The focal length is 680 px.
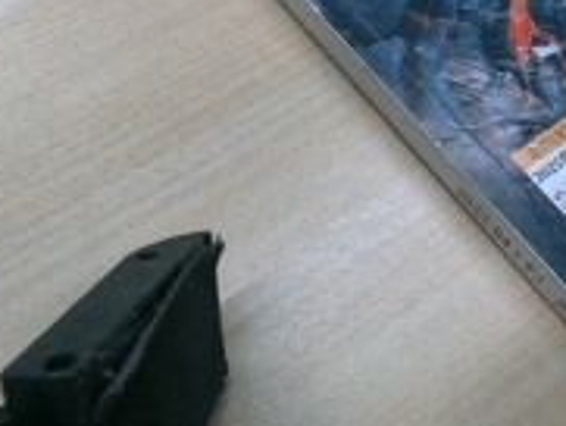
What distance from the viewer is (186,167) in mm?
121

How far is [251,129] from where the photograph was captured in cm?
12.3

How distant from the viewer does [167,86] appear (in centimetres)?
12.9

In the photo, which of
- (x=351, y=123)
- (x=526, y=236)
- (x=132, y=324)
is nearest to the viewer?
(x=132, y=324)

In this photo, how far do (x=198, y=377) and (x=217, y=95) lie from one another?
0.194 feet

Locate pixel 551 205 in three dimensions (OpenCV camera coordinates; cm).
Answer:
(4.3, -0.1, 10.3)

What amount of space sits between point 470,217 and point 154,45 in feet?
0.219

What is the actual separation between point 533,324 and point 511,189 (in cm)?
2.2

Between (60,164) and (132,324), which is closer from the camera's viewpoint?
(132,324)

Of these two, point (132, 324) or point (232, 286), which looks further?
point (232, 286)

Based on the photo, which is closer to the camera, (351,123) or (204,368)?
(204,368)

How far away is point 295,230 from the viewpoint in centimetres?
11.4

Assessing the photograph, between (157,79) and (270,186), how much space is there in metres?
0.030

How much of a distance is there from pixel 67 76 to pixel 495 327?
87 millimetres

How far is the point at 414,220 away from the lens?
0.371ft

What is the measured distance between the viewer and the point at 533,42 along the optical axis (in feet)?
0.386

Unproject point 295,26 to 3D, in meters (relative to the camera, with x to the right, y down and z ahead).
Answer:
(0.003, -0.036, 0.133)

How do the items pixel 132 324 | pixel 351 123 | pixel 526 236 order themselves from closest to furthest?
pixel 132 324
pixel 526 236
pixel 351 123

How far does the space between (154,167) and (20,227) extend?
23 millimetres

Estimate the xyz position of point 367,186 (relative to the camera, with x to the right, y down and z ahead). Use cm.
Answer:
(1.5, -0.5, 11.7)

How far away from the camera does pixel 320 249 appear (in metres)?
0.112

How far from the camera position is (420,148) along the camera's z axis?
0.115 meters

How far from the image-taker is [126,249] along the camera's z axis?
4.53 inches
